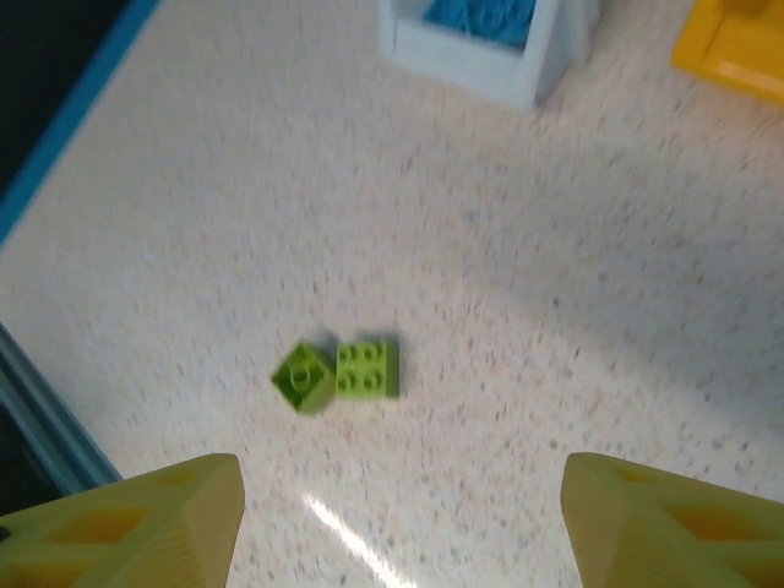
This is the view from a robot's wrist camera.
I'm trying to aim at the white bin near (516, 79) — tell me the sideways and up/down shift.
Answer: I'd say 2.6 in right and 2.5 in up.
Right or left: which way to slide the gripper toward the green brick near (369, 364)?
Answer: It's left for the green brick near (369, 364).
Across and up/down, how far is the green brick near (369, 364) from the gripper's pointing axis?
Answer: You'd move 0.6 in left and 3.2 in down.
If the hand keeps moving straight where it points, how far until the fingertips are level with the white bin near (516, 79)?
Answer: About 8.7 in, forward only.
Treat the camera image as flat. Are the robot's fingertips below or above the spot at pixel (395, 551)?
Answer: In the camera image, the robot's fingertips are above the spot at pixel (395, 551).
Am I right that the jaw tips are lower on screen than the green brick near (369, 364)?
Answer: Yes.
